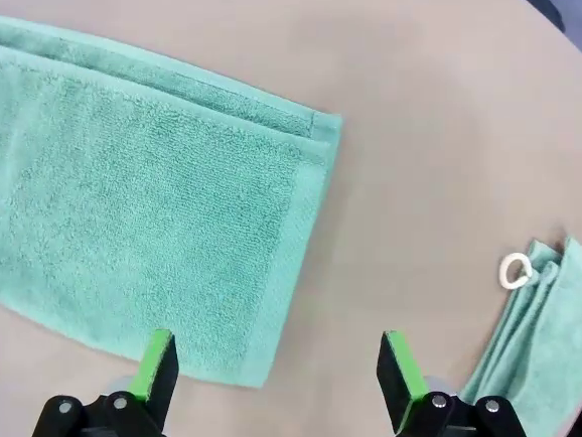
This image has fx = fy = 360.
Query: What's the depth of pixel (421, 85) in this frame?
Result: about 0.217 m
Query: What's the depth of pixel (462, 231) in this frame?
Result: about 0.236 m
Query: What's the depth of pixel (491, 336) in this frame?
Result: about 0.255 m
